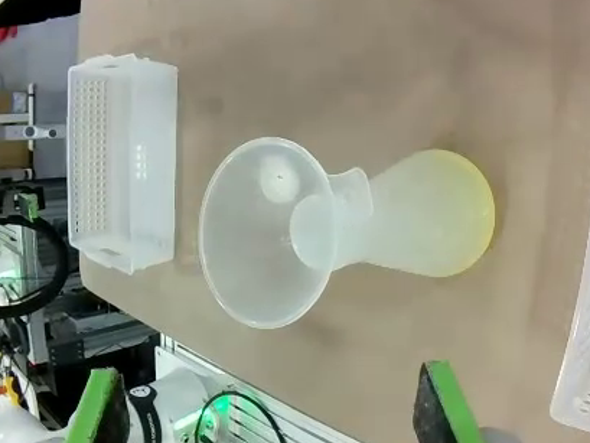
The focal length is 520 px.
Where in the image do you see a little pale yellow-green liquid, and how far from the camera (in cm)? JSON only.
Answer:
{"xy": [462, 218], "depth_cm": 37.5}

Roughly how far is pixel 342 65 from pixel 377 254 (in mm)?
240

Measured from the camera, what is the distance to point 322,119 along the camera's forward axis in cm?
51.5

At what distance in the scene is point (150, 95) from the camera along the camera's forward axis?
2.106ft

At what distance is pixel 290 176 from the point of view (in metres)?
0.287

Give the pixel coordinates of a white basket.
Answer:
(124, 159)

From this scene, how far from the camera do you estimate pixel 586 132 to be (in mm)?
346

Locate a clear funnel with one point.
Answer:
(261, 253)

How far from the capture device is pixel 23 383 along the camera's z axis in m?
1.686

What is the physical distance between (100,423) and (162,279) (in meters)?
0.651

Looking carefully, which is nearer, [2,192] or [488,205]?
[488,205]

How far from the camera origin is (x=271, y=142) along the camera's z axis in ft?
0.887

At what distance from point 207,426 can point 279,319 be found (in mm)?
712

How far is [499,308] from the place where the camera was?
406mm

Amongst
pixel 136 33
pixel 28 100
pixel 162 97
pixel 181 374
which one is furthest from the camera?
pixel 28 100

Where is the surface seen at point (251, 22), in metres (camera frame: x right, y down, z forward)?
(-0.046, -0.228, 0.567)

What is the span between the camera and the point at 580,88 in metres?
0.344

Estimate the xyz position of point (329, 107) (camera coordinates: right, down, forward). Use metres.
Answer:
(0.035, -0.112, 0.508)

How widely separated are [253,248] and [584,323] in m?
0.222

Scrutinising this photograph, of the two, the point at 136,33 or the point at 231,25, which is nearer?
the point at 231,25
